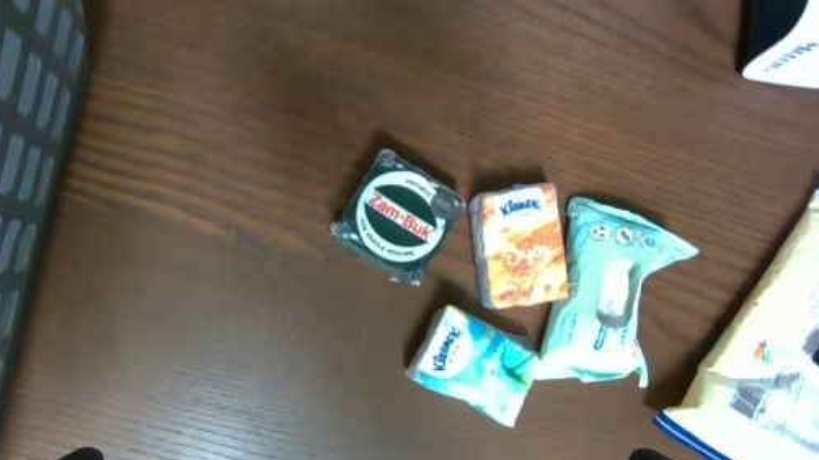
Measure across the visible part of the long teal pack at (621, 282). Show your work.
True span ~ 10.9 cm
Endpoints: (602, 378), (636, 213)
Apparent span = sqrt((636 - 602)**2 + (378 - 213)**2) = 168 px
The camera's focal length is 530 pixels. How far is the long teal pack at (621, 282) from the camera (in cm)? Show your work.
Depth = focal length * true span / apparent span = 530 * 10.9 / 168 = 34.4 cm
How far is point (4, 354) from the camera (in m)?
0.279
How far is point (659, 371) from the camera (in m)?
0.379
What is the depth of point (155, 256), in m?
0.331
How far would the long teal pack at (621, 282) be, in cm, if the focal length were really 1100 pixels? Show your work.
Depth = focal length * true span / apparent span = 1100 * 10.9 / 168 = 71.4 cm
